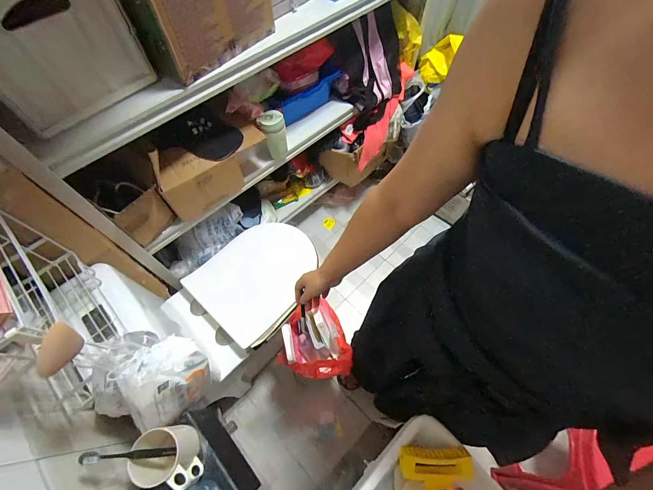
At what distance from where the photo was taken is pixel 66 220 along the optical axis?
2.204 ft

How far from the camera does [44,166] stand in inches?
23.79

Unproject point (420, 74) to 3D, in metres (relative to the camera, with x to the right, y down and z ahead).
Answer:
(0.427, -0.775, 1.356)

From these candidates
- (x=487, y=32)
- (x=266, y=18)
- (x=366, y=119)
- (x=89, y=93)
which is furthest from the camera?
(x=366, y=119)

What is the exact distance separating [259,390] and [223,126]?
40.16 inches

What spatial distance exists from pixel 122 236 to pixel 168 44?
0.511 metres

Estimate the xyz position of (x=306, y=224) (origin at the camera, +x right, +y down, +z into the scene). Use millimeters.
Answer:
(-105, -107, 1588)

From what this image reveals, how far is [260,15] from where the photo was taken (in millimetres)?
784

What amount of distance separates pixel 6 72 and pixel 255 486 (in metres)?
0.932

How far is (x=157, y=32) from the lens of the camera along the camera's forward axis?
0.681 meters

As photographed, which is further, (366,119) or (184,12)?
(366,119)

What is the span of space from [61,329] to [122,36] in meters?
0.599

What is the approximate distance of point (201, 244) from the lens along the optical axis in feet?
3.592

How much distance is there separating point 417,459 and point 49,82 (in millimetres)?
939

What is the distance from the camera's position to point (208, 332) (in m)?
0.966

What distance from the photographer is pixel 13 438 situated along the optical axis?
0.428 m

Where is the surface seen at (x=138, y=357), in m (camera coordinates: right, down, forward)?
(-0.329, 0.196, 0.523)

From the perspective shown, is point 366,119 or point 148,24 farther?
point 366,119

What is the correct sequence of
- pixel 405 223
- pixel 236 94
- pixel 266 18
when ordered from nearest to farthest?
pixel 405 223
pixel 266 18
pixel 236 94

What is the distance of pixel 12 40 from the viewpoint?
0.508m

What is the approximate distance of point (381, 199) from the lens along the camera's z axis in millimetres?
425

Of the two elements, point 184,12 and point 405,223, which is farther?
point 184,12

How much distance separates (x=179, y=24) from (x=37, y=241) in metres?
0.555
